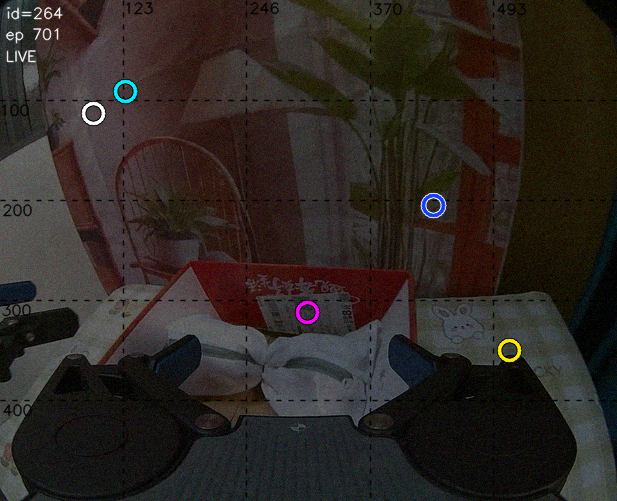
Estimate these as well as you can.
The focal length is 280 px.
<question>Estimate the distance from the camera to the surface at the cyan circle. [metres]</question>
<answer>The camera is 0.474 m from the surface at the cyan circle.</answer>
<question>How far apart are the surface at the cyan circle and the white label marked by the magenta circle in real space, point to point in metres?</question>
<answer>They're about 0.612 m apart.</answer>
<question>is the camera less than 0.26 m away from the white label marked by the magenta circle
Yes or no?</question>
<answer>No</answer>
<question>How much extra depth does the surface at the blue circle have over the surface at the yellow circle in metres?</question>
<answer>I'd say 0.105 m.</answer>
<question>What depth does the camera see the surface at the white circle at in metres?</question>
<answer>Depth: 0.529 m.</answer>
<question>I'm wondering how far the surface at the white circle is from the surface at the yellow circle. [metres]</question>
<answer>Around 1.002 m.</answer>
